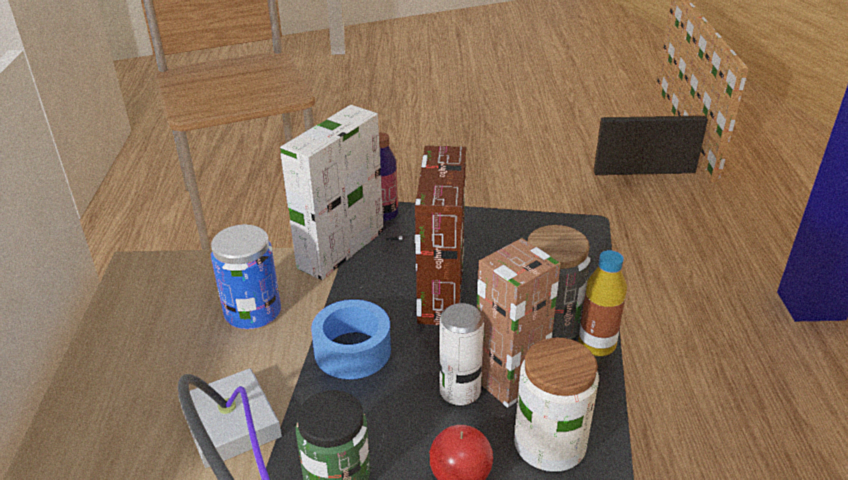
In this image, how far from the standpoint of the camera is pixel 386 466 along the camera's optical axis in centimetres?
92.3

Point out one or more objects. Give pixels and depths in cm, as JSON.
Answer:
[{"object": "can", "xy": [461, 353], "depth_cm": 93.8}, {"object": "bottle", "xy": [603, 305], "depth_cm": 101.4}]

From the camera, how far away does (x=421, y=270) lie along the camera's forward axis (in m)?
1.06

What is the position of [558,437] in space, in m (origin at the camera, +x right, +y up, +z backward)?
(0.151, -0.222, -0.872)

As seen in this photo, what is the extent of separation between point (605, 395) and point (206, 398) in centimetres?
51.0

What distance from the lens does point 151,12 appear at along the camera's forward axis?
2402 millimetres

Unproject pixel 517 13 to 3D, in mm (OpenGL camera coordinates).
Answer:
(506, 1225, -4193)

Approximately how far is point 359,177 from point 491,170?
1.74 metres

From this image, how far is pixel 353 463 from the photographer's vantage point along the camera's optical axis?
85.5 centimetres

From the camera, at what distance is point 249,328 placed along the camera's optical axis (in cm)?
110.9

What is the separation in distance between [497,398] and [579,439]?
147 mm

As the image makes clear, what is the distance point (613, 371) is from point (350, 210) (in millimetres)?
460

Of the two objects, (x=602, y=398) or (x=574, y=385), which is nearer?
(x=574, y=385)

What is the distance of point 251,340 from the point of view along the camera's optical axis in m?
1.10

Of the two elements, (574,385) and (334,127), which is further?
(334,127)

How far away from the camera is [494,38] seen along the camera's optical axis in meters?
3.91

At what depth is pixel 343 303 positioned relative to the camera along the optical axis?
108.8 centimetres

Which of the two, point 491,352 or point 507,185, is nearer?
point 491,352
